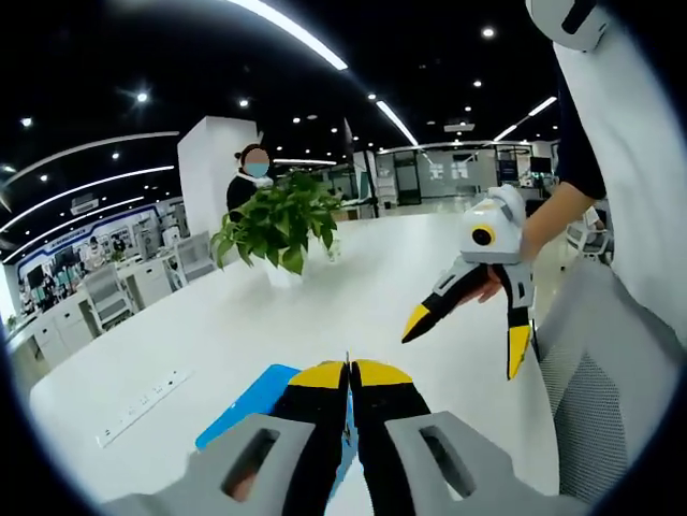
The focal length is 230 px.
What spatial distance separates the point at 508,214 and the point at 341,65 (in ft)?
9.23

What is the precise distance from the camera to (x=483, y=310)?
0.39 meters

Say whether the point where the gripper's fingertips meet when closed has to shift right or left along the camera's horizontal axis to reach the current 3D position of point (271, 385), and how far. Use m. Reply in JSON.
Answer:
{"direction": "left", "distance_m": 0.107}

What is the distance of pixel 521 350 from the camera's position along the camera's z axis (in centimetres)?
14.0

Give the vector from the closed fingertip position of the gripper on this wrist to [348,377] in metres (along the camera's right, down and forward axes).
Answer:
(-0.003, 0.001, -0.012)

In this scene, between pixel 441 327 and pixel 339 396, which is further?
pixel 441 327

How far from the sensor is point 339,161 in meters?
5.42

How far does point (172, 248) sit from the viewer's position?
7.273 feet

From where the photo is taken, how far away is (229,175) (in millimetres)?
2864

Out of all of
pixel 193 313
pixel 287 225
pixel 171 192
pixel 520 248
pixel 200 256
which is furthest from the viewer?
pixel 171 192

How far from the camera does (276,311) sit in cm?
53.8

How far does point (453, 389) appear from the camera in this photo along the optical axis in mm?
239

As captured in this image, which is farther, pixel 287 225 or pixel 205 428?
pixel 287 225

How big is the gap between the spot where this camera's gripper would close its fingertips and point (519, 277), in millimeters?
195

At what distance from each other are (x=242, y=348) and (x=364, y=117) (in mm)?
4987

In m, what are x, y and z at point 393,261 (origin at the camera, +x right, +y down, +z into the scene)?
(0.153, 0.011, 0.756)

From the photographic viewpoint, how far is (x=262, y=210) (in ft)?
1.89

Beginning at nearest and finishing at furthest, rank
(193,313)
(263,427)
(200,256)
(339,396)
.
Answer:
(263,427) < (339,396) < (193,313) < (200,256)

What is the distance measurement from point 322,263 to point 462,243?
2.162ft

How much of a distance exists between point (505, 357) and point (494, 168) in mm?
6236

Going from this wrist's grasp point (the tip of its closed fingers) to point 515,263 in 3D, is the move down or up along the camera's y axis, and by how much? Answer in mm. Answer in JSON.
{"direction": "up", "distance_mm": 52}

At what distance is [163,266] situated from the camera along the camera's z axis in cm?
188.4

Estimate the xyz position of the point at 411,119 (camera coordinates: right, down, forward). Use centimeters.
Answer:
(147.8, -322.0, 442.4)

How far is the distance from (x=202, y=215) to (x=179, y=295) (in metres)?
2.74

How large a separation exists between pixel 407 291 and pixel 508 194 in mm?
374

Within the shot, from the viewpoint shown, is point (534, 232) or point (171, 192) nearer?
point (534, 232)

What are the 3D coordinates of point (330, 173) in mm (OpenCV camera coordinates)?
(-458, -2153, 5477)
